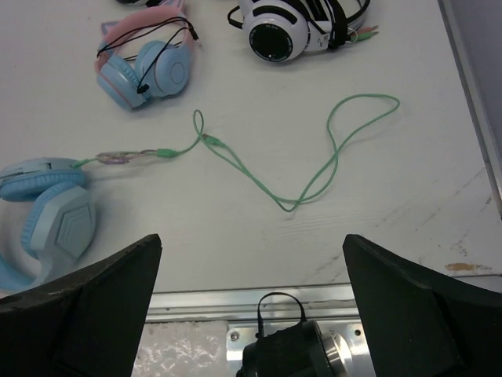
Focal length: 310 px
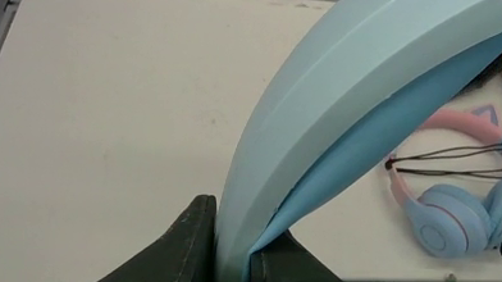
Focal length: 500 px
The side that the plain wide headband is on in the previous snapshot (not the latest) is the left.
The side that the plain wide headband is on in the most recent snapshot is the right.
